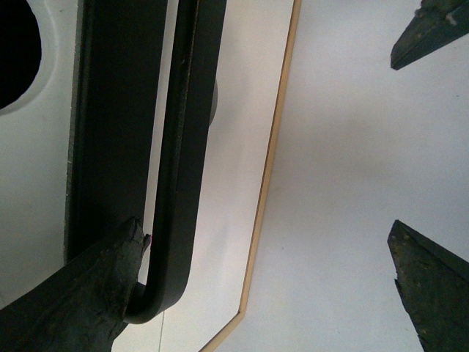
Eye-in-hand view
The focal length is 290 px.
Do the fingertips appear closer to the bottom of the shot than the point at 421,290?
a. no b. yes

a.

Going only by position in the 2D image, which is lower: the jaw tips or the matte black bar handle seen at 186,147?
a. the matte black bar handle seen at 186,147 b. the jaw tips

b.

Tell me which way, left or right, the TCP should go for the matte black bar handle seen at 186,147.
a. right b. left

b.

